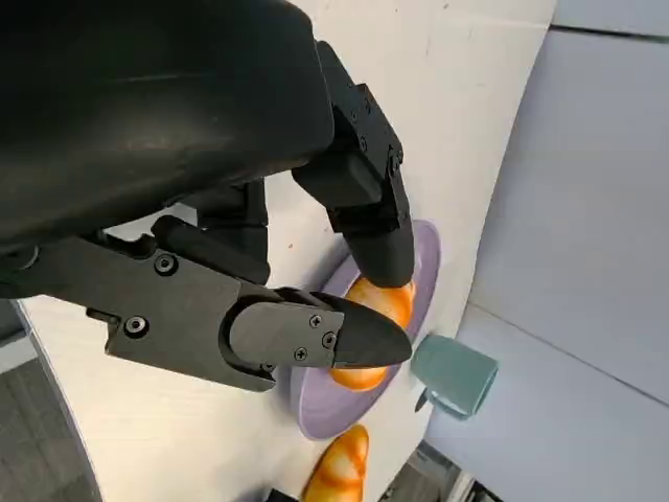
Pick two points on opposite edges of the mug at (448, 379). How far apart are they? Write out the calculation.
Physical size ≈ 9.8 cm
Edges: (411, 363), (485, 396)
Apparent size = √((485 − 411)² + (396 − 363)²) = 81 px
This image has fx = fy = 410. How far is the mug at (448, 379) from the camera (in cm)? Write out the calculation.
Depth = focal length × physical size ÷ apparent size = 410 × 9.8 ÷ 81 = 49.6 cm
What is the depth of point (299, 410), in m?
0.28
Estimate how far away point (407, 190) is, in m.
0.35
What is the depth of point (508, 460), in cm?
69.9
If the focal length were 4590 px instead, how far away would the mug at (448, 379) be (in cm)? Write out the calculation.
Depth = focal length × physical size ÷ apparent size = 4590 × 9.8 ÷ 81 = 555.3 cm
